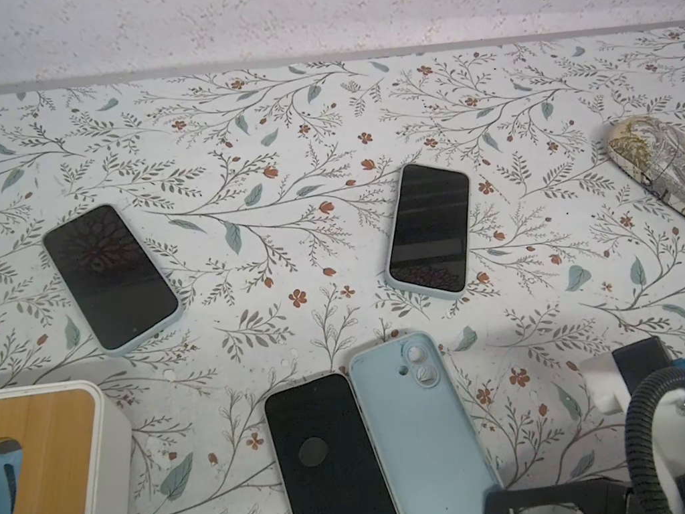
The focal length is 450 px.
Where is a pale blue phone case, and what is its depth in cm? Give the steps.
Position in the image: (439, 477)
Edges: (380, 463), (474, 428)
Size in the image = √((474 - 380)² + (463 - 428)²) = 100 px
Physical size ≈ 7.7 cm
Distance = focal length × physical size / size in the image = 450 × 7.7 / 100 = 34.6 cm
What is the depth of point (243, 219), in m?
0.442
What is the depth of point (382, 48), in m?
0.584
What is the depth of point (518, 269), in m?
0.423
